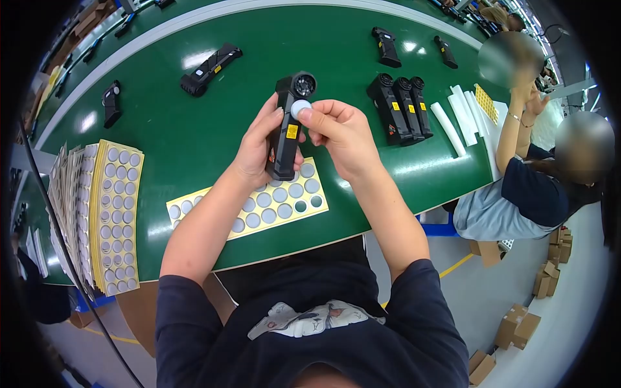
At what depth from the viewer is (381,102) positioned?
0.378m

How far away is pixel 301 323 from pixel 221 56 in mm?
562

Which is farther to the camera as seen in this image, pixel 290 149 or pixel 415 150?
pixel 415 150

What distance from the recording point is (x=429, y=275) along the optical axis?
10.71 inches

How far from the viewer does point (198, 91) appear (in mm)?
349

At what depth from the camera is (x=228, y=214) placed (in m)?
0.307

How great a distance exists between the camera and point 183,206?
33.5 cm

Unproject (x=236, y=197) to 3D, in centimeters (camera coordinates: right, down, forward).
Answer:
(-11.9, 0.5, 30.4)

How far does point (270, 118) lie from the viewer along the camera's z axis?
0.248 meters

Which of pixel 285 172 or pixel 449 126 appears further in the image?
pixel 449 126

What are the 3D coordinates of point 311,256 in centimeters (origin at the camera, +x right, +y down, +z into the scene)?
(0.3, 17.1, 52.9)

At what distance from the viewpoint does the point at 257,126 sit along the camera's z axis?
25.6 centimetres

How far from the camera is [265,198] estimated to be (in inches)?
14.37

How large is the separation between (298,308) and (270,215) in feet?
0.710

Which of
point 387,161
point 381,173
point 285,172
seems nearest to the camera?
point 381,173

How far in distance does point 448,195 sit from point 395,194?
0.309 metres

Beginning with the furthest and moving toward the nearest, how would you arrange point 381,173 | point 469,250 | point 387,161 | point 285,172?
point 469,250 → point 387,161 → point 285,172 → point 381,173

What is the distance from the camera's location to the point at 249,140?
0.263 metres

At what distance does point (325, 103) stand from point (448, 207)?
1.030 m

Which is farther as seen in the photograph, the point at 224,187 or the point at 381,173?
the point at 224,187

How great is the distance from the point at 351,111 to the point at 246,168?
17.0cm

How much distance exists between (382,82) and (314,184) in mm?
260

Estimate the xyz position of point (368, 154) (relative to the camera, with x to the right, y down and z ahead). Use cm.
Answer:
(7.4, -5.1, 24.5)
